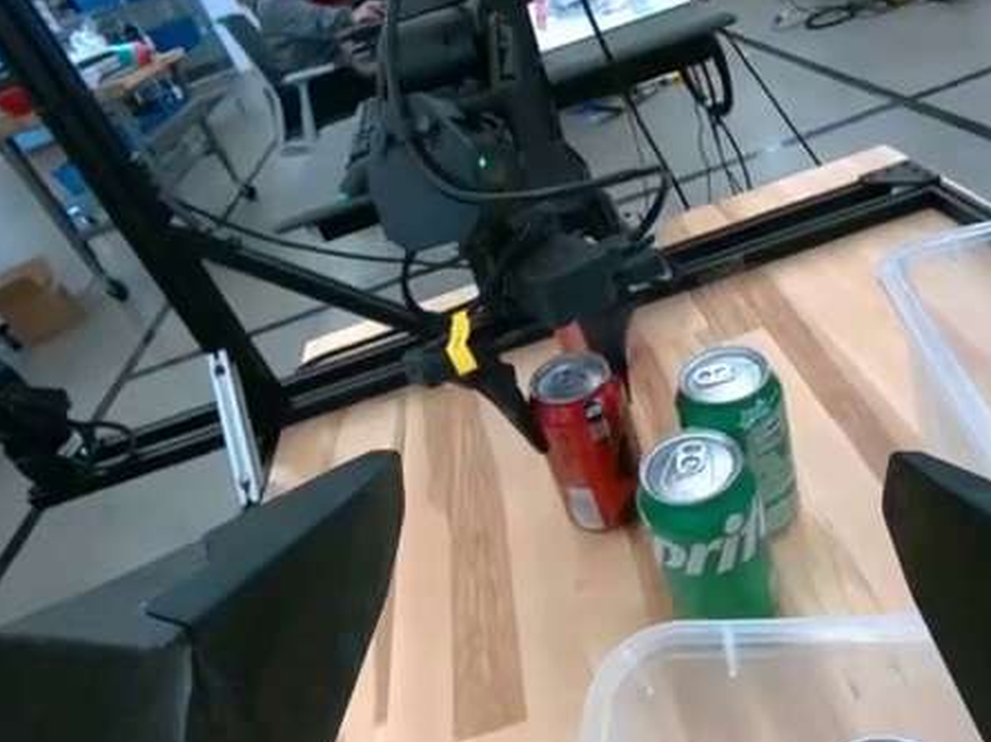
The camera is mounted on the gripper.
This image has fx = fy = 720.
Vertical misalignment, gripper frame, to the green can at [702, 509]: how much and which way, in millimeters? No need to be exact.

Down 142 mm.

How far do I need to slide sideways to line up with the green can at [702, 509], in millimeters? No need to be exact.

Right 54 mm.

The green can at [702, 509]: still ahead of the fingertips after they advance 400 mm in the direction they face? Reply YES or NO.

NO.

